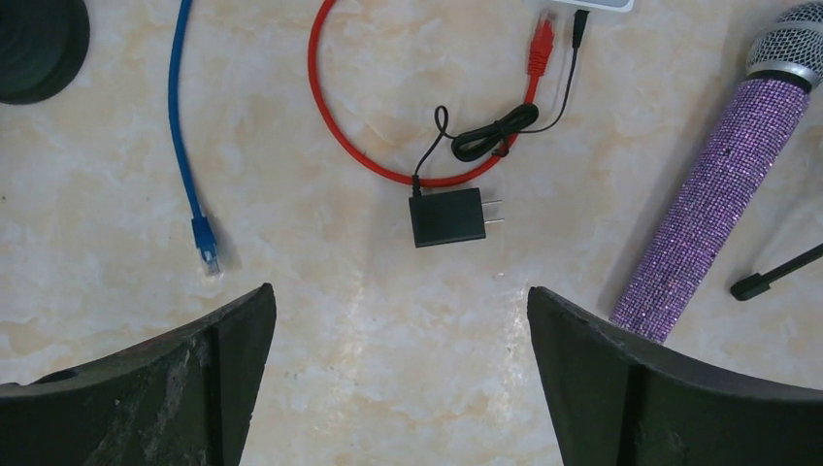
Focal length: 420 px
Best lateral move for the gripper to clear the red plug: left.
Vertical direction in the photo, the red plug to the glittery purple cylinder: down.
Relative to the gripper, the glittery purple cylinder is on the right.
